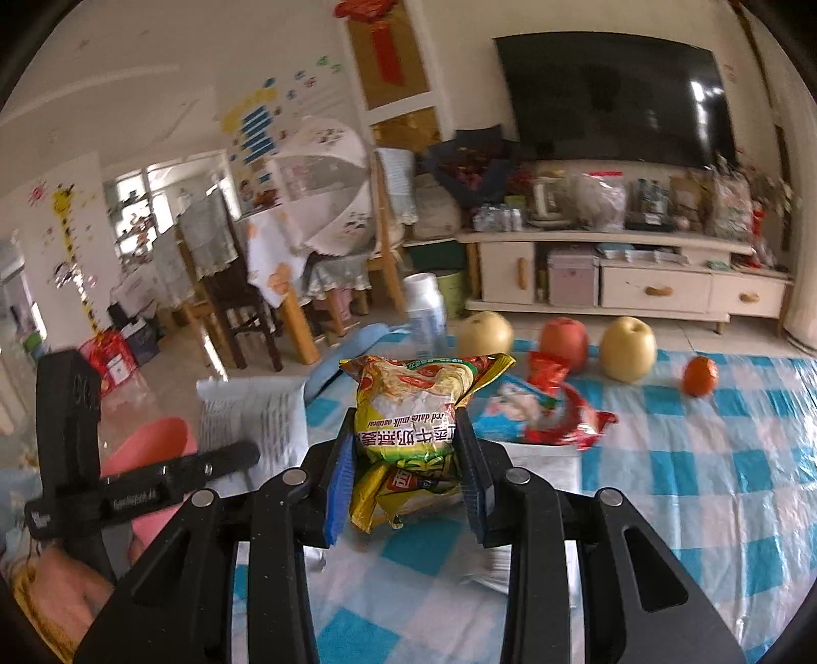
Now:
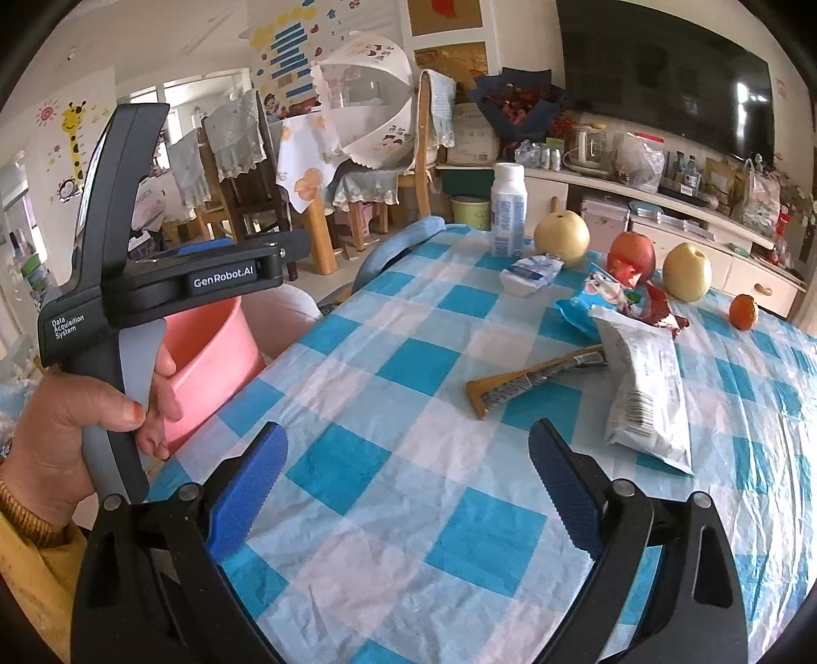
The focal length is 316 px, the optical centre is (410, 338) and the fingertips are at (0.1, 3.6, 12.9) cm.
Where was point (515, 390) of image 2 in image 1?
[390, 531]
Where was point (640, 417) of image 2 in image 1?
[493, 565]
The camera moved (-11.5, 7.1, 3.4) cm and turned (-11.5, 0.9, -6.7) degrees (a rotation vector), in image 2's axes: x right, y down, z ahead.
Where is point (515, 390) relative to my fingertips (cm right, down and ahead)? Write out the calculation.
Same point in image 1: (390, 531)
Lens distortion: too large to triangulate
Depth ≈ 22.1 cm
Right of the camera ≈ 7.7 cm
Down from the camera ≈ 3.9 cm
From the fingertips = (right, down, depth) − fingertips = (7.7, 3.9, 22.1) − (0.1, 3.6, 12.9) = (7.6, 0.3, 9.2) cm
Would the fingertips close on that exact spot? no
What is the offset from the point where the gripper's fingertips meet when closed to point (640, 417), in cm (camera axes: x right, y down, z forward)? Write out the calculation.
Same point in image 1: (493, 565)
Lens distortion: too large to triangulate
Depth ≈ 16.3 cm
Right of the camera ≈ 15.2 cm
Down from the camera ≈ 5.2 cm
From the fingertips = (right, down, depth) − fingertips = (15.2, 5.2, 16.3) − (0.1, 3.6, 12.9) = (15.1, 1.6, 3.4) cm
Would the fingertips close on that exact spot? no
